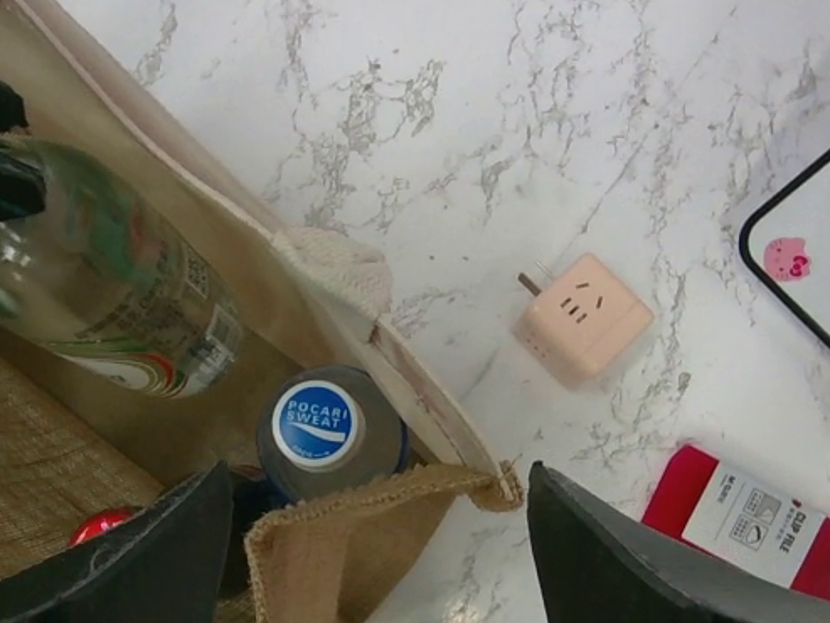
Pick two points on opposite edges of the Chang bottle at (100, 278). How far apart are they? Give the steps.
Real size ≈ 5.9 cm
Opposite edges: (50, 350), (150, 208)
Size in pixels = √((150 − 50)² + (350 − 208)²) = 174 px
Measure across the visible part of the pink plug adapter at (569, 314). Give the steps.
Real size ≈ 6.6 cm
Opposite edges: (532, 351), (611, 273)
Size in pixels = √((611 − 532)² + (351 − 273)²) = 111 px
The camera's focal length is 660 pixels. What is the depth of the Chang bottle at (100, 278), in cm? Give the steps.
Distance = focal length × real size / size in pixels = 660 × 5.9 / 174 = 22.4 cm
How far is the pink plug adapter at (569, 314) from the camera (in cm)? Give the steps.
Distance = focal length × real size / size in pixels = 660 × 6.6 / 111 = 39.2 cm
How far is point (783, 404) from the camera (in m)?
0.425
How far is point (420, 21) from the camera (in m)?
0.476
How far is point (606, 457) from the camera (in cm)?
42.2
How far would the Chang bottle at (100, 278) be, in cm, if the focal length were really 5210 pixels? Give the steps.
Distance = focal length × real size / size in pixels = 5210 × 5.9 / 174 = 176.7 cm
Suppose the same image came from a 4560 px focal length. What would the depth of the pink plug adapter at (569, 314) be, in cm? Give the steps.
Distance = focal length × real size / size in pixels = 4560 × 6.6 / 111 = 271.1 cm
